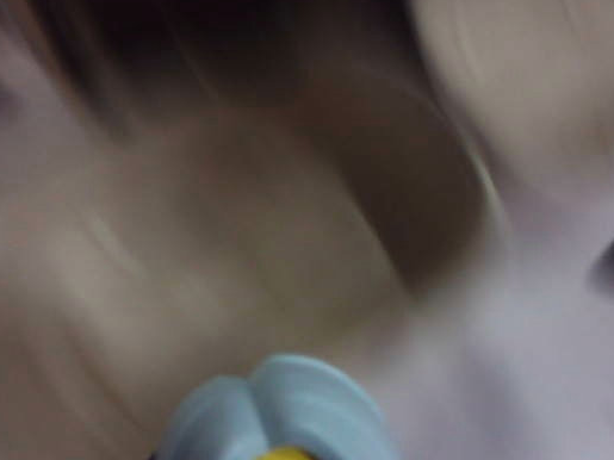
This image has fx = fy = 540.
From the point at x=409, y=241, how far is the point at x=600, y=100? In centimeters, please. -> 13.0 centimeters
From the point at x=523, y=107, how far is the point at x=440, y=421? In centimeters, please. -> 15.5 centimeters
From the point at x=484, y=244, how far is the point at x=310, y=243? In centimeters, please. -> 7.8 centimeters
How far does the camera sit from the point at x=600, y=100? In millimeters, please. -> 272 millimeters
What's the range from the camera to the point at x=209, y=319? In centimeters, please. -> 21.5 centimeters
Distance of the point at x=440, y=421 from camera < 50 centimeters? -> Yes
